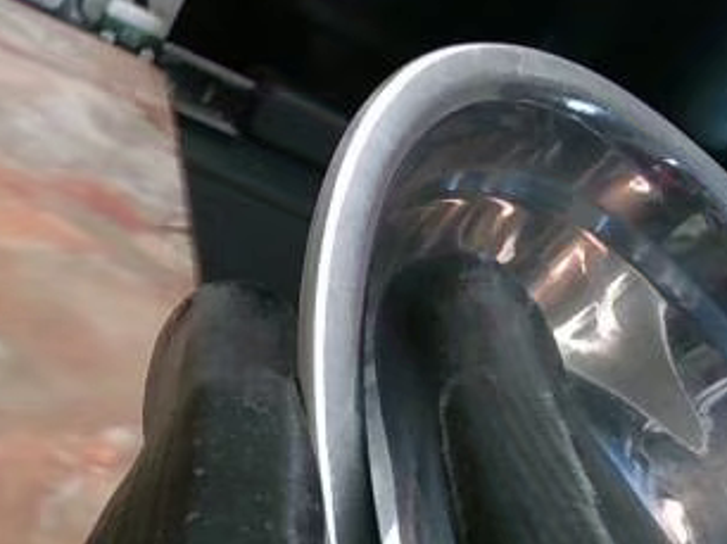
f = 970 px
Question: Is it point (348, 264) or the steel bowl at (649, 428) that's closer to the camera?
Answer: Point (348, 264).

